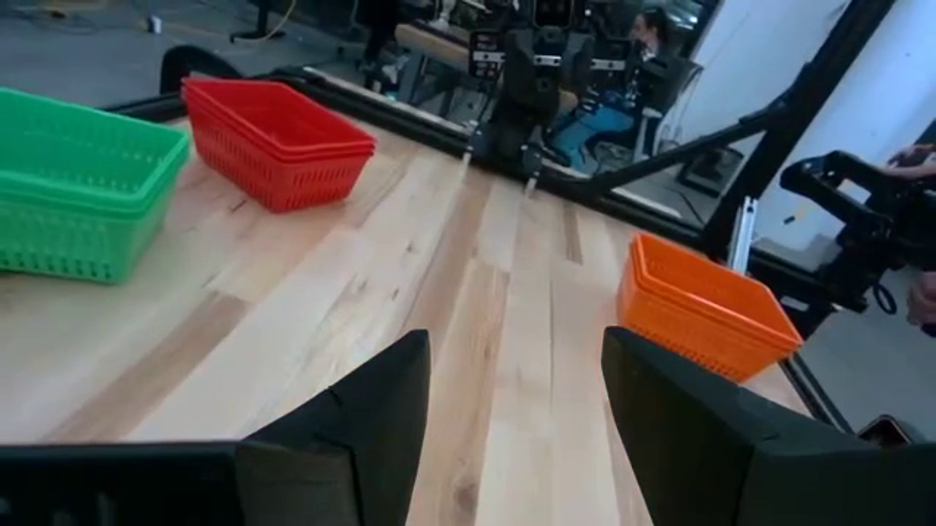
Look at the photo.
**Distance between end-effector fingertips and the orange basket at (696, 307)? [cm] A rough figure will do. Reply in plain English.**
The straight-line distance between the gripper tips and the orange basket at (696, 307) is 37 cm.

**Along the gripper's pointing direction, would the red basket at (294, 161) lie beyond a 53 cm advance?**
No.

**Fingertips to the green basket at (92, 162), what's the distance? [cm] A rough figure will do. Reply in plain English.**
Distance from the fingertips to the green basket at (92, 162): 38 cm.

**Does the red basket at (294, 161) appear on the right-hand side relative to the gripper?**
No.

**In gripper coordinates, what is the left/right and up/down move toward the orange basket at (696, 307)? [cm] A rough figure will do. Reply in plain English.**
To line the gripper up with the orange basket at (696, 307) in its own frame, it should move 19 cm right and 12 cm down.

